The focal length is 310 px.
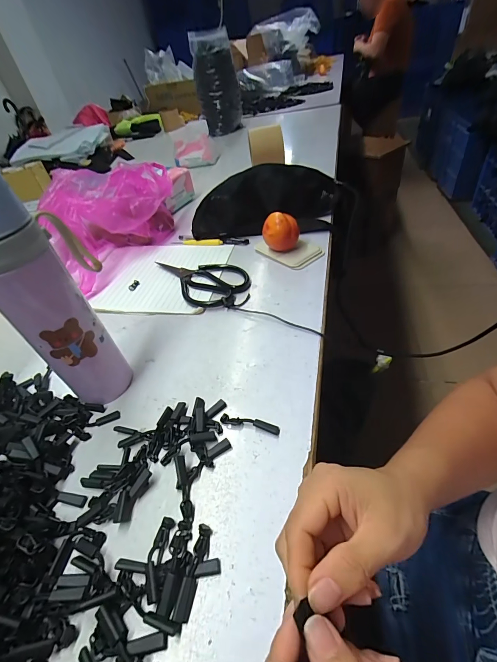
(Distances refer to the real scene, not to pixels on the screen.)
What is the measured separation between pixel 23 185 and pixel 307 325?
3.299 feet

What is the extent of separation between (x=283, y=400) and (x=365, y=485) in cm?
13.5

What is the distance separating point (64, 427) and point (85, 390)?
0.135 feet

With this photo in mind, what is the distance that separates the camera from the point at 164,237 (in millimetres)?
614

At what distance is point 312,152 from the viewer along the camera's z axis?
1.146 m

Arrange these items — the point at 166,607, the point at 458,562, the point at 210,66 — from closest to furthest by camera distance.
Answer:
the point at 166,607, the point at 458,562, the point at 210,66

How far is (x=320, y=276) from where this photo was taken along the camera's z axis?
1.522 ft

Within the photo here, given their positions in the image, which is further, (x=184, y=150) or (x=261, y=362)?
(x=184, y=150)

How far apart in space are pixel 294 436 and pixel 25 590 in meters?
0.229

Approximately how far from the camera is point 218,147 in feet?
3.541

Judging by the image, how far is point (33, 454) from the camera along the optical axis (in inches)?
11.49

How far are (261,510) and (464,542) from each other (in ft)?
0.669

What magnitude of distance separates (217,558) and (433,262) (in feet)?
5.975

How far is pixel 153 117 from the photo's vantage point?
1422mm

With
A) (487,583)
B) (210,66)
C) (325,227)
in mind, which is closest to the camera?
(487,583)

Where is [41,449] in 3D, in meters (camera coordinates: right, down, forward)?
(-0.195, 0.112, 0.296)

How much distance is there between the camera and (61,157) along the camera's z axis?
1056 millimetres

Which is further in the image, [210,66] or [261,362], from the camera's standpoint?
[210,66]

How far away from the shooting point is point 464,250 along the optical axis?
1.680 meters

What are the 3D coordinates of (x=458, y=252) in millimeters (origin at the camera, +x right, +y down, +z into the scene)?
(1126, -419, 1681)

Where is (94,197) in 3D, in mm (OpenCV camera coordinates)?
(-261, -227, 533)

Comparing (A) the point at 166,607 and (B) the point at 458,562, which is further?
(B) the point at 458,562

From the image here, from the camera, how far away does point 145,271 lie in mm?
537
